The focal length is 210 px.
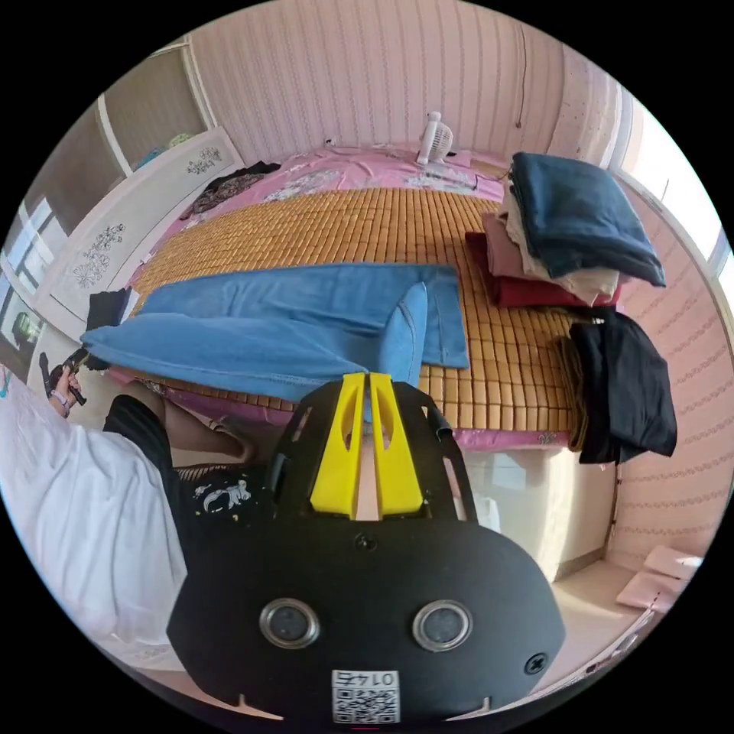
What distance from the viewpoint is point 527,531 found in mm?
596

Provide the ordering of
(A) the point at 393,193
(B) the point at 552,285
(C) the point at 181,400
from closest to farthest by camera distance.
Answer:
(B) the point at 552,285
(C) the point at 181,400
(A) the point at 393,193

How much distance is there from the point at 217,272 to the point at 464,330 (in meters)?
0.698

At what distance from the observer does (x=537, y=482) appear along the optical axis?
2.195 feet

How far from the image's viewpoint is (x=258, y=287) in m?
0.449

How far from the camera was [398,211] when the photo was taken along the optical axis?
0.546m

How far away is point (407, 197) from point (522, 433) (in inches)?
30.49

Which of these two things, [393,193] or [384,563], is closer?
[384,563]

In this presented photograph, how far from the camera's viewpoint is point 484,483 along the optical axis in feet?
2.310

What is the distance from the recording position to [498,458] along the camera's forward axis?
734 mm

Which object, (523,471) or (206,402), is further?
(523,471)

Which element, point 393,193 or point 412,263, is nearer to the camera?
point 412,263

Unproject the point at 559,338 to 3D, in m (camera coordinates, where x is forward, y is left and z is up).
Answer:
(0.318, -0.373, 0.072)

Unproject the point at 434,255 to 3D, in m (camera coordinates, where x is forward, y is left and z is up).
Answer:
(0.446, -0.153, 0.280)

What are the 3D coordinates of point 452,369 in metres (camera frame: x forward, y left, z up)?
(0.338, -0.136, 0.009)

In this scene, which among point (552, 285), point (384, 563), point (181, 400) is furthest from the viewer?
point (181, 400)

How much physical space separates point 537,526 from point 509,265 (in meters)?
0.993

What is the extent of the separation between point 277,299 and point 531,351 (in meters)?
0.526

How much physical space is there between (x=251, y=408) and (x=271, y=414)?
43 mm

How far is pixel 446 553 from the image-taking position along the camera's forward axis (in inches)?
1.58

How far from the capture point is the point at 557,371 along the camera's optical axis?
0.313 m

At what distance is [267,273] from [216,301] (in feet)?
0.497

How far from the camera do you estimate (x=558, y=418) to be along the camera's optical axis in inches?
11.19
